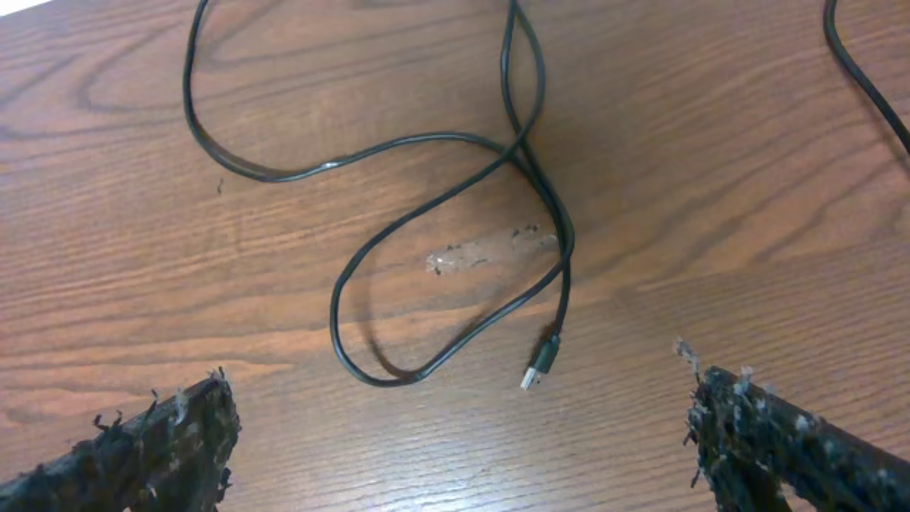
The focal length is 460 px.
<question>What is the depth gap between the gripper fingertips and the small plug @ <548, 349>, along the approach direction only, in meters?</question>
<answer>0.146 m</answer>
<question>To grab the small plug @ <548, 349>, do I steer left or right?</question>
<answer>Right</answer>
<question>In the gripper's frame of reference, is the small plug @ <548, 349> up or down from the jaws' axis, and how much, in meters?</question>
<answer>Down by 0.088 m</answer>
